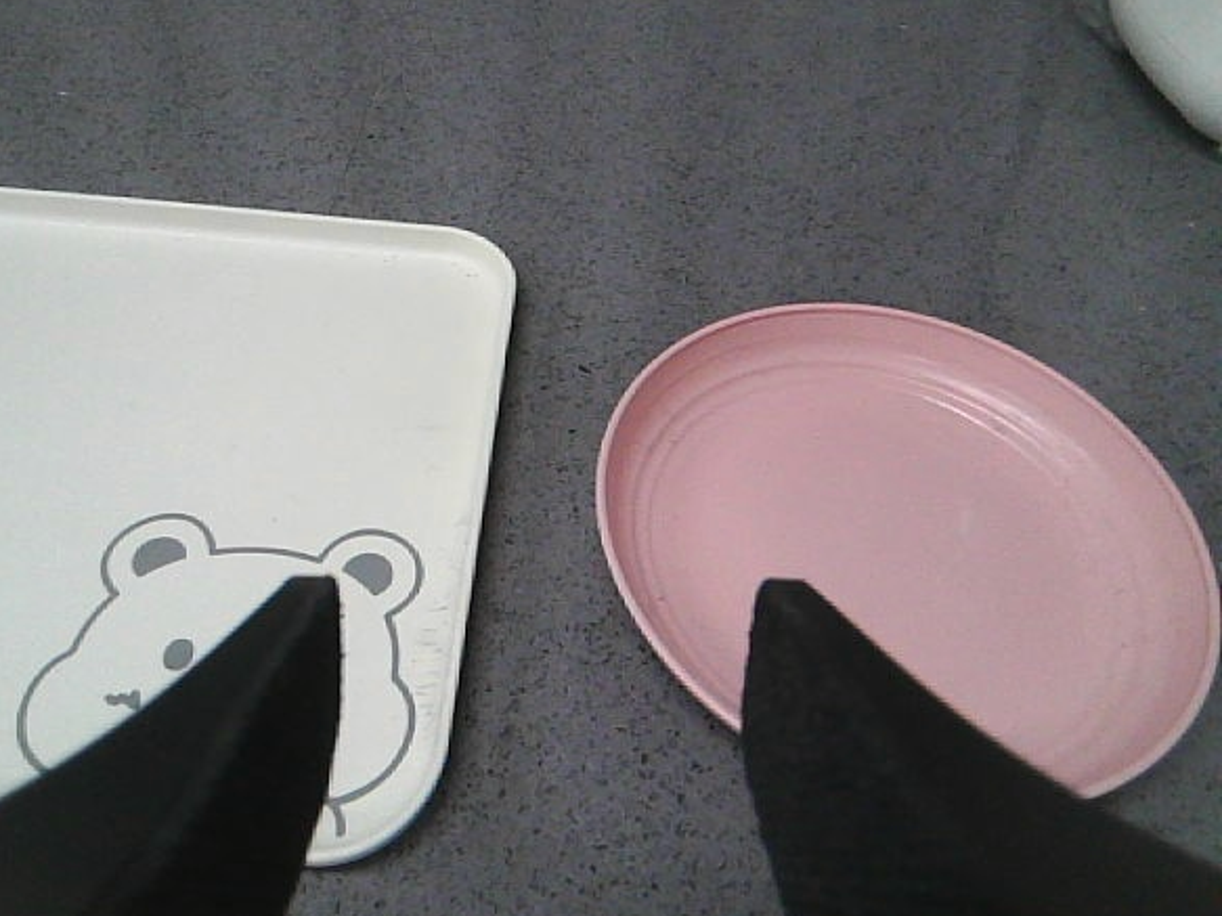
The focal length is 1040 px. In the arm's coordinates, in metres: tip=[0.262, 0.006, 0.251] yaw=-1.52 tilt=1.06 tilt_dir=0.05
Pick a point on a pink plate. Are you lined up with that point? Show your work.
Pink plate: at (908, 514)
Going straight down, the gripper lands: below the image
Offset right in the image ≈ 0.133 m
Offset up in the image ≈ 0.149 m
Image right, in the arm's axes = (cos(yaw), sin(yaw)) = (cos(-1.52), sin(-1.52)) = (0.051, -0.999)
Image up, in the arm's axes = (-sin(yaw), cos(yaw)) = (0.999, 0.051)
Move = offset right × image right + offset up × image up = 0.133 × (0.051, -0.999) + 0.149 × (0.999, 0.051) = (0.156, -0.125) m
Target = tip + move = (0.262, 0.006) + (0.156, -0.125) = (0.418, -0.119) m
Distance to move = √(0.156² + (-0.125)²) = 0.200 m
Lined up (within 0.02 m)? 0.200 ≥ 0.02, so no
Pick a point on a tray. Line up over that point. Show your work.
Tray: at (198, 365)
Going straight down, the gripper lands: below the image
Offset right in the image ≈ -0.130 m
Offset up in the image ≈ 0.213 m
Image right, in the arm's axes = (cos(yaw), sin(yaw)) = (cos(-1.52), sin(-1.52)) = (0.051, -0.999)
Image up, in the arm's axes = (-sin(yaw), cos(yaw)) = (0.999, 0.051)
Move = offset right × image right + offset up × image up = -0.130 × (0.051, -0.999) + 0.213 × (0.999, 0.051) = (0.206, 0.141) m
Target = tip + move = (0.262, 0.006) + (0.206, 0.141) = (0.468, 0.147) m
Distance to move = √(0.206² + 0.141²) = 0.250 m
Lined up to begin with (within 0.02 m)? 0.250 ≥ 0.02, so no
